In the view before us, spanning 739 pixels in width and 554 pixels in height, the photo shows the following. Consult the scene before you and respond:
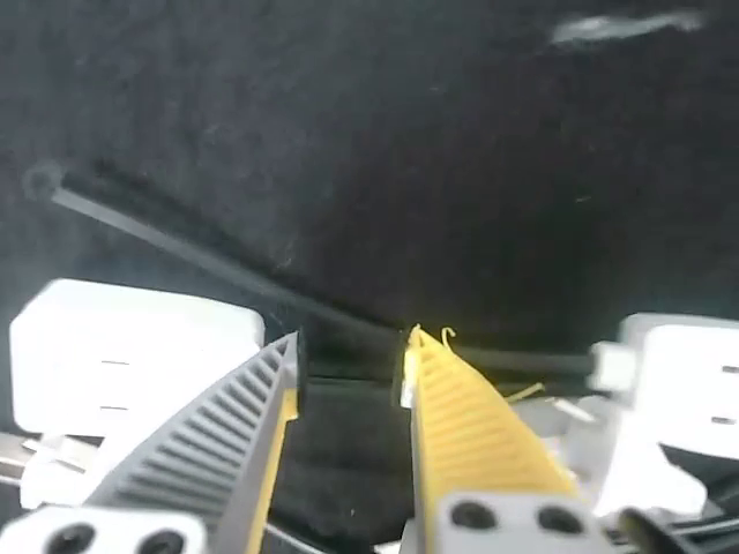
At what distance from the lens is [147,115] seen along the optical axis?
0.356 feet

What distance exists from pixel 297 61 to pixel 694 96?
0.08 m

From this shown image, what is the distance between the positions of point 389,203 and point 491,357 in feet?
0.15

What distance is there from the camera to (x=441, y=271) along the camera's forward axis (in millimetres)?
122

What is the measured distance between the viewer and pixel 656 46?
0.10m

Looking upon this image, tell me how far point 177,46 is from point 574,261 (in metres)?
0.10

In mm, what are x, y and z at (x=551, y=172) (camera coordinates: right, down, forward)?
(42, -21, 113)

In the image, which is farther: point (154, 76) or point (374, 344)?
point (374, 344)

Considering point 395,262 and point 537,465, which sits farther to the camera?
point 395,262

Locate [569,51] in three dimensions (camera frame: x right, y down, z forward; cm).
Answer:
(4.2, -4.3, 10.4)

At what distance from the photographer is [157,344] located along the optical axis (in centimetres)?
11.8

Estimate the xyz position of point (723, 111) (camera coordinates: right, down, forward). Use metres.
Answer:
(0.075, -0.033, 0.108)

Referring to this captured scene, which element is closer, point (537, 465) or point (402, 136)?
point (537, 465)

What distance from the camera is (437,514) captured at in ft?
0.24

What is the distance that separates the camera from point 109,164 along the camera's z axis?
0.369ft

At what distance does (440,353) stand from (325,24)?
0.07m

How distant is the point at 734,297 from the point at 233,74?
4.86 inches

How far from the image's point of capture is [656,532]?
76 mm

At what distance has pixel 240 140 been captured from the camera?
0.363ft

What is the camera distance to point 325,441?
142 mm
